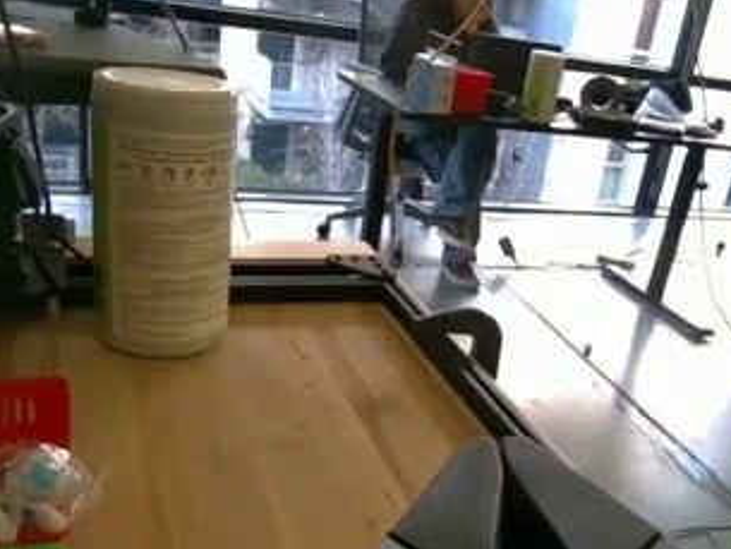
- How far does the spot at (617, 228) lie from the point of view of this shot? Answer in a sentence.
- Seen from the camera, the spot at (617, 228) lies at a depth of 4.03 m.
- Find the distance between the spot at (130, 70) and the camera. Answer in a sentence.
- Relative to the camera, the spot at (130, 70) sits at a depth of 0.61 m.
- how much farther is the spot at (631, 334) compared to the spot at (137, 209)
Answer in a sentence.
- The spot at (631, 334) is farther from the camera than the spot at (137, 209) by 2.45 m.
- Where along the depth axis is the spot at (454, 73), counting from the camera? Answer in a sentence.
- Along the camera's viewing axis, the spot at (454, 73) is 2.48 m out.
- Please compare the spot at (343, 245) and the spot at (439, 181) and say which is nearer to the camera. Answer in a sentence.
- For the spot at (343, 245) versus the spot at (439, 181), closer to the camera is the spot at (343, 245).
